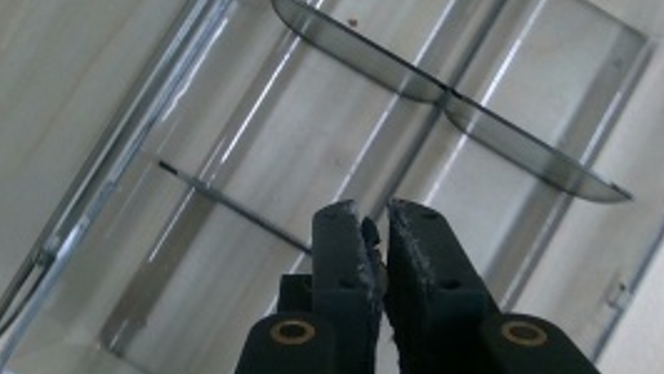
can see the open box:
1
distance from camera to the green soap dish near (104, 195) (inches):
no green soap dish visible
